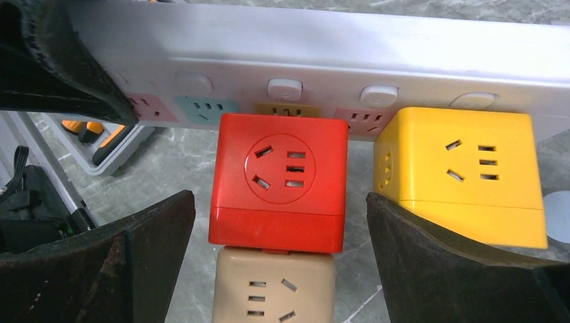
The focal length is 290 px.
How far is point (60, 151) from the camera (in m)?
0.336
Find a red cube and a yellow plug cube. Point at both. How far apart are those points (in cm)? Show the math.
Red cube: at (279, 176), depth ≈ 12.7 cm
Yellow plug cube: at (456, 164), depth ≈ 12.4 cm
Gap across the image ≈ 7.6 cm
Depth gap = 12.7 - 12.4 = 0.3 cm
Total distance = sqrt(gap across the image^2 + depth gap^2) = sqrt(7.6^2 + 0.3^2) = 7.6 cm
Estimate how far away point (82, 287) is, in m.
0.070
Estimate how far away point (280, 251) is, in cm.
12.8
